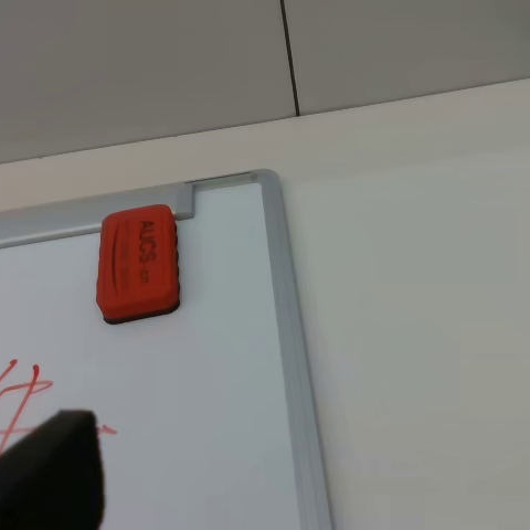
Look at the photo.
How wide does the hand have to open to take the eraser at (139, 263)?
5.9 centimeters.
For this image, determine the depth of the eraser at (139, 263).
50.9 centimeters.
